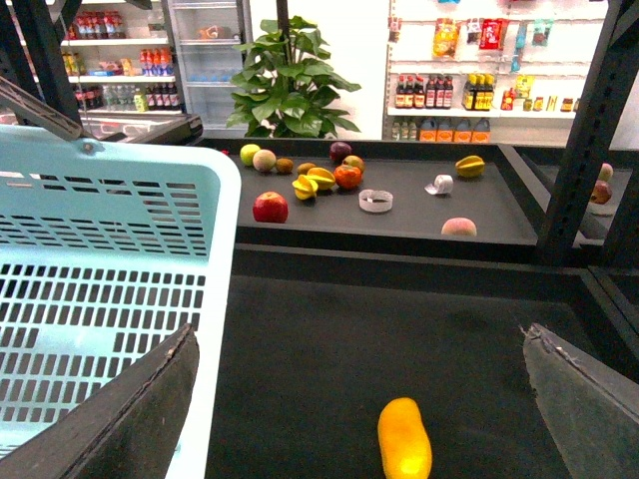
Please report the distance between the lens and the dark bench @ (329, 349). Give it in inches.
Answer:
From the lens, the dark bench @ (329, 349) is about 27.1 inches away.
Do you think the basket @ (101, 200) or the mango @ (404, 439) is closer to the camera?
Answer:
Of the basket @ (101, 200) and the mango @ (404, 439), the camera is closer to the basket.
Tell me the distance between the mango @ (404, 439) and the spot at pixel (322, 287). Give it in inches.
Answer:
A straight line from the mango @ (404, 439) to the spot at pixel (322, 287) would be 15.4 inches long.
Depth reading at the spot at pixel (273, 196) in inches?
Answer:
The z-distance from the camera to the spot at pixel (273, 196) is 41.9 inches.
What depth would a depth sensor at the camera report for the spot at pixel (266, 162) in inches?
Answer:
The picture puts the spot at pixel (266, 162) at a depth of 55.3 inches.
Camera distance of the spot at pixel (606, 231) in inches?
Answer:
From the viewpoint of this photo, the spot at pixel (606, 231) is 37.7 inches away.
